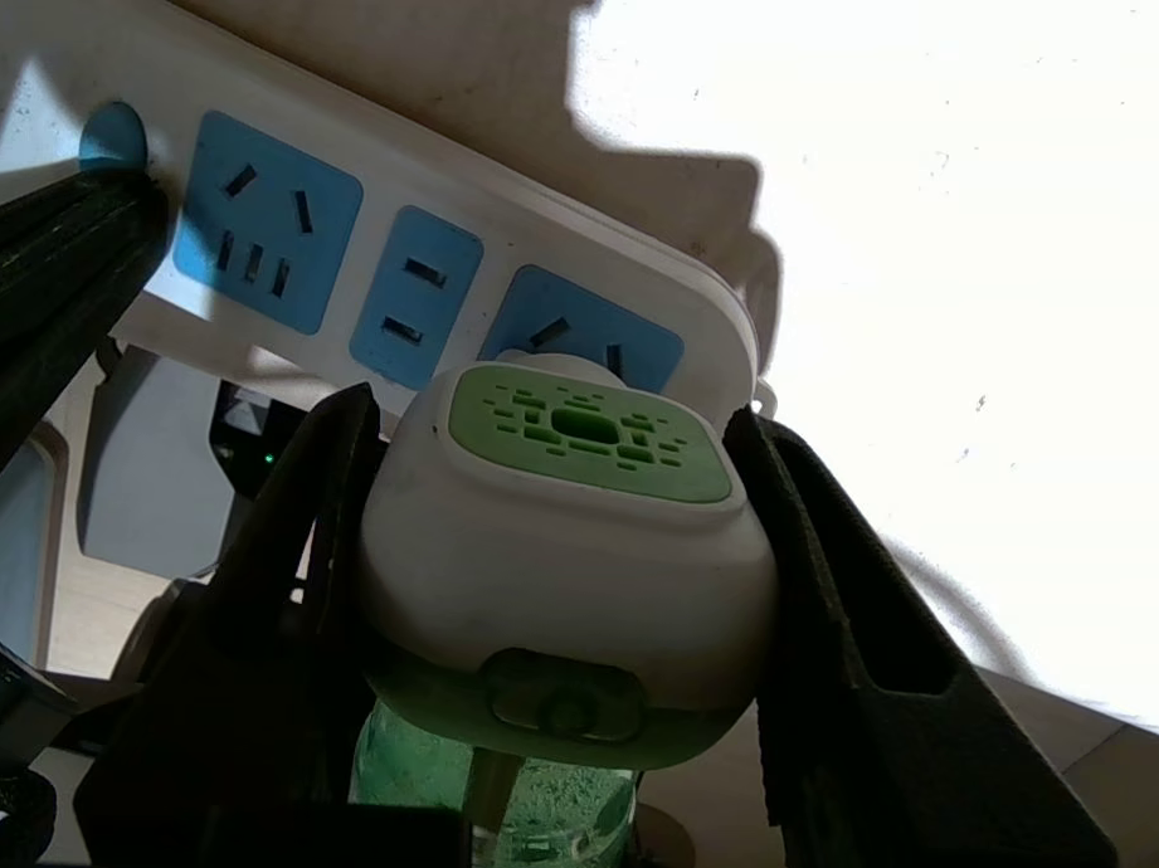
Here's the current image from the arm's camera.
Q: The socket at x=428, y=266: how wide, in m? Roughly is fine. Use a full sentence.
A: The span of the socket at x=428, y=266 from edge to edge is 0.02 m.
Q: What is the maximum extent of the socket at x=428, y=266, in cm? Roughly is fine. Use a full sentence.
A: The object referred to as the socket at x=428, y=266 is roughly 4 cm long.
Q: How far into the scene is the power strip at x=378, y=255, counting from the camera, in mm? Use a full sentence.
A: The power strip at x=378, y=255 is at a depth of 178 mm.
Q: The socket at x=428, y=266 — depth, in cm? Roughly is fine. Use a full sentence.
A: The distance from the camera to the socket at x=428, y=266 is 18 cm.
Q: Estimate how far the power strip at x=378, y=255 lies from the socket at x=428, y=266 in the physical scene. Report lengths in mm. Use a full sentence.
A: A string stretched from the socket at x=428, y=266 to the power strip at x=378, y=255 would measure 11 mm.
